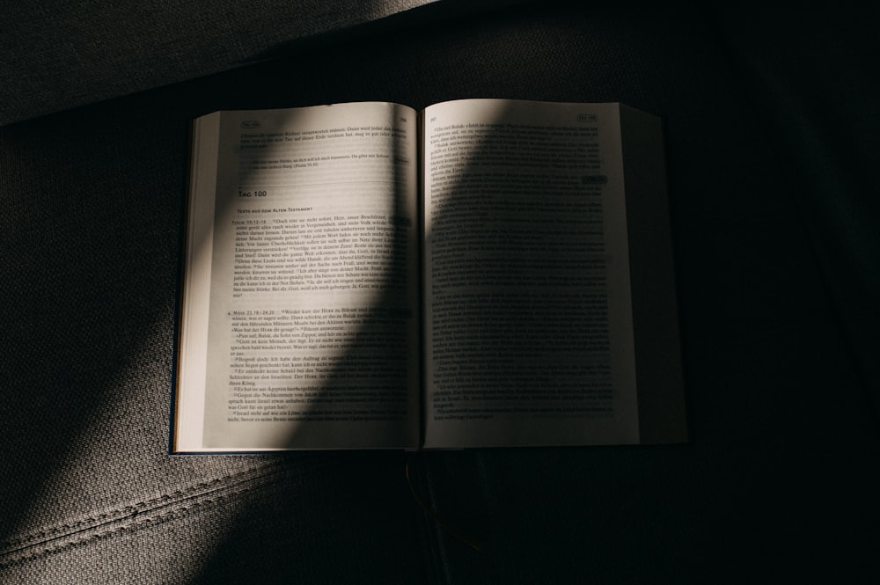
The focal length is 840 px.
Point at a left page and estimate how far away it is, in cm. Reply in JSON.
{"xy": [301, 282], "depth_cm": 49.0}
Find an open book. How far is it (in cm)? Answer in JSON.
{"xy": [428, 279], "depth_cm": 49.1}
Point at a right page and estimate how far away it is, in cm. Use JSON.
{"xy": [529, 274], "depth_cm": 49.1}
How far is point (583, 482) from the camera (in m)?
0.501
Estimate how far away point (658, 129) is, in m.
0.520
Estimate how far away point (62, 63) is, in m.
0.517
